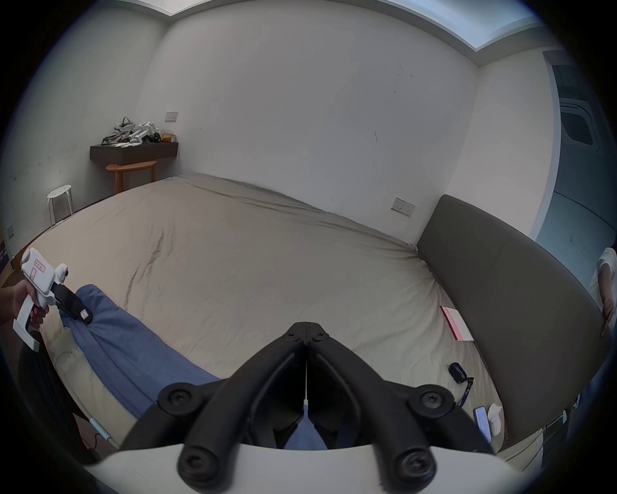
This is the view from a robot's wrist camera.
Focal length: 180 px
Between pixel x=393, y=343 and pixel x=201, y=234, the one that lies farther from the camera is pixel x=201, y=234.
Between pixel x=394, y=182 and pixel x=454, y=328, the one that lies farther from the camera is pixel x=394, y=182.
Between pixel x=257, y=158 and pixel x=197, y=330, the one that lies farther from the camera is pixel x=257, y=158.
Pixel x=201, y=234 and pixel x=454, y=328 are 112.7 centimeters apart.
